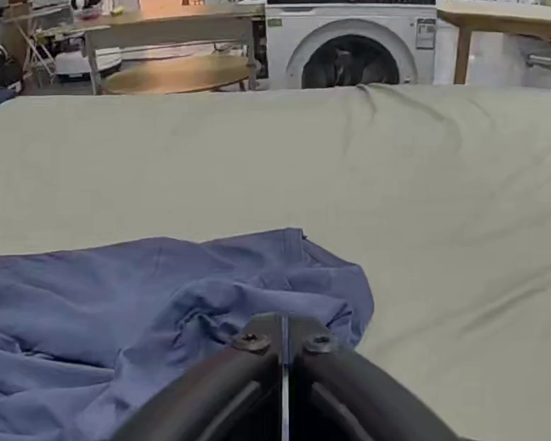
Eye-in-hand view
Relative to the camera, the point at (159, 261) sits at a depth of 38.9 centimeters.
Relative to the camera, the point at (40, 367) sits at a depth of 28.9 centimeters.
Relative to the camera, the point at (206, 156) sits at a depth of 63.8 centimeters.
Relative to the camera, the point at (76, 403) sits at a depth of 26.6 centimeters.
Relative to the camera, the point at (69, 319) sits at a depth of 33.4 centimeters.
Relative to the camera, the point at (186, 253) sits at a depth of 39.3 centimeters.
The distance between the lens and the point at (459, 36) is 120.3 centimeters.
